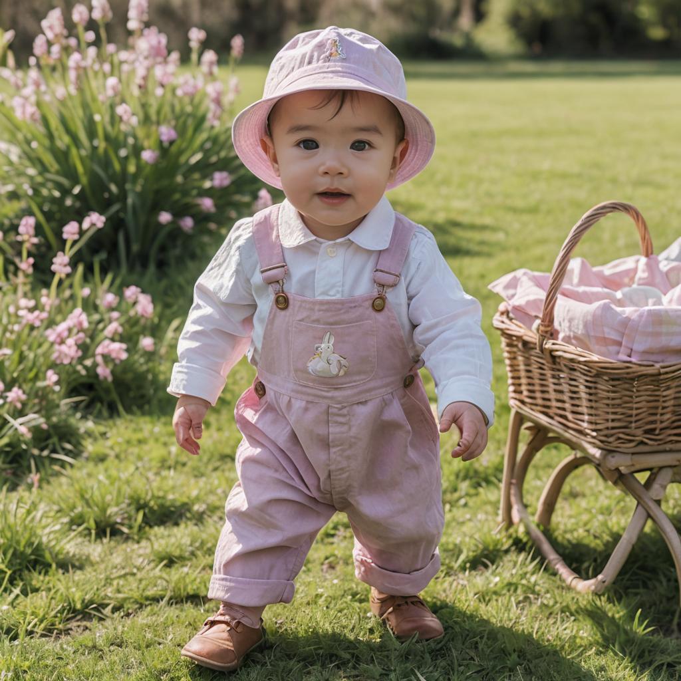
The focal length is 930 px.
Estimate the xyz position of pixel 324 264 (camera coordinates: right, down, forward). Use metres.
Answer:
(-0.04, -0.19, 2.30)

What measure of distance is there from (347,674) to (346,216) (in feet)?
3.85

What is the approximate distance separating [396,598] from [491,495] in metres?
0.82

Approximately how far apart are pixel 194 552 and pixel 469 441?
3.93 ft

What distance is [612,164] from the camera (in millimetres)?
9008

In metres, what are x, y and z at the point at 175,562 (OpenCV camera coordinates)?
(-0.51, 0.70, 2.90)

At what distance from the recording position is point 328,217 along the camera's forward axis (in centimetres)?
224

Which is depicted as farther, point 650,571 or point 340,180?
point 650,571

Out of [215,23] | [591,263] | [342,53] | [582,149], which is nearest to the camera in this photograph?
[342,53]

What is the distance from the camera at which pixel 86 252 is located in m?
5.04

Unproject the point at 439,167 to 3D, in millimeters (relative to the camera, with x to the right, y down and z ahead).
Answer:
(942, -1635, 8789)

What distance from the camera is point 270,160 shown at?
2.46 metres

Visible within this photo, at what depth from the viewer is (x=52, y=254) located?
4.89m

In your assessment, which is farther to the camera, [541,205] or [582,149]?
[582,149]

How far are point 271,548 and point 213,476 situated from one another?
1046 mm

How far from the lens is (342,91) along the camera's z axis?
2174 mm

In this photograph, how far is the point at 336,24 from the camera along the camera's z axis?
27.1 metres

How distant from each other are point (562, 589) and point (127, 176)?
10.8ft

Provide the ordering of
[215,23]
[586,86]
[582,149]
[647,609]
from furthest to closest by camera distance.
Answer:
[215,23]
[586,86]
[582,149]
[647,609]

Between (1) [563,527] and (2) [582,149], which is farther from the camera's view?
(2) [582,149]

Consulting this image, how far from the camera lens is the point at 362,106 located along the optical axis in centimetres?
220

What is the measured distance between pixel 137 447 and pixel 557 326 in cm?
178

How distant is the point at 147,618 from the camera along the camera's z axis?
2.62m
